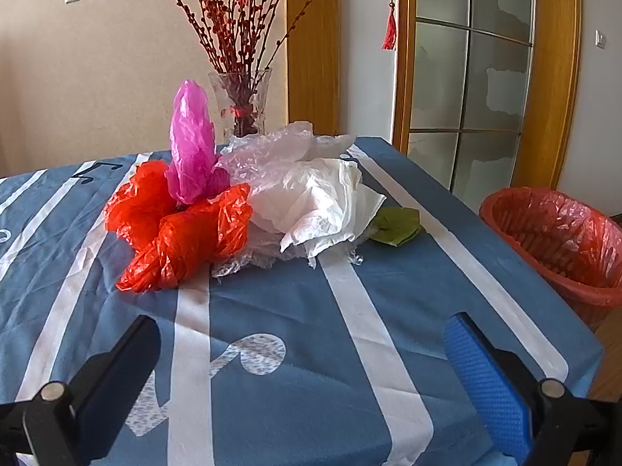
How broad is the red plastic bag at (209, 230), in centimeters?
Around 5.1cm.
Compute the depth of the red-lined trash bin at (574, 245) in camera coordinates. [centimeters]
Around 46.5cm.
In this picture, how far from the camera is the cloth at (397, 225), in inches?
Around 13.9in.
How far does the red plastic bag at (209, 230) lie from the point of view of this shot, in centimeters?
Around 28.1cm.
